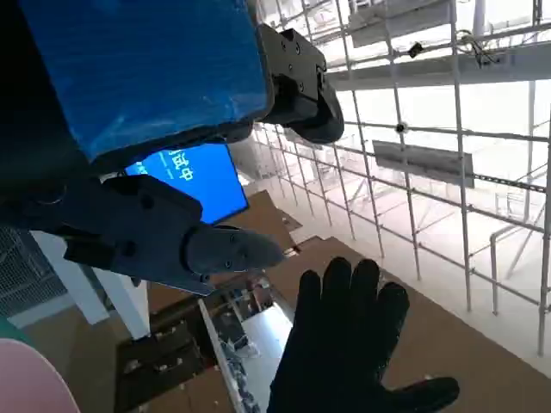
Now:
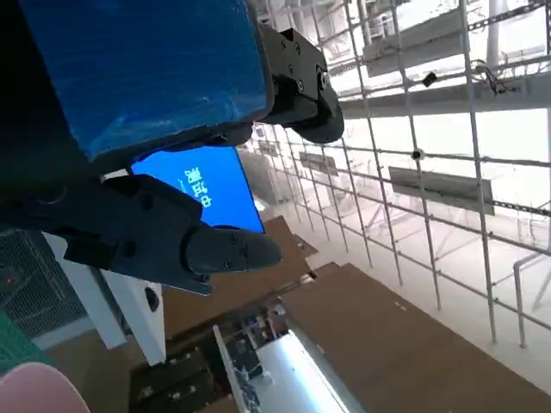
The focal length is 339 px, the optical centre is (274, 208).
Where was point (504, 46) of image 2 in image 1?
[491, 16]
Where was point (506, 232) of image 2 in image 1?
[485, 205]
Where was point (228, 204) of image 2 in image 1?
[211, 177]
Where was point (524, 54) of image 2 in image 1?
[510, 25]
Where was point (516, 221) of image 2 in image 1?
[495, 194]
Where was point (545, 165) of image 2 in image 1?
[525, 139]
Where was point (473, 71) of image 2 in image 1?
[459, 42]
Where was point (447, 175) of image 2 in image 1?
[429, 149]
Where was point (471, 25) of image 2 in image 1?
out of view
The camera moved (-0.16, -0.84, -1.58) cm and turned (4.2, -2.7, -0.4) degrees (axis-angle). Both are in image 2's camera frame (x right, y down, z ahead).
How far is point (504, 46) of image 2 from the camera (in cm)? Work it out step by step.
Same point in image 1: (491, 16)
Lens distortion: small
Corrected for the turn = (491, 16) rotated by (-4.2, 2.7, 0.4) degrees = (507, 44)
Parallax in x = 507 - 504 = 3 px, too small to triangulate
Depth ≈ 211.5 cm
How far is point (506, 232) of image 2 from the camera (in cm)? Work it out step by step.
Same point in image 1: (485, 205)
Lens distortion: small
Corrected for the turn = (485, 205) rotated by (-4.2, 2.7, 0.4) degrees = (508, 232)
Parallax in x = 508 - 506 = 2 px, too small to triangulate
Depth ≈ 265.1 cm
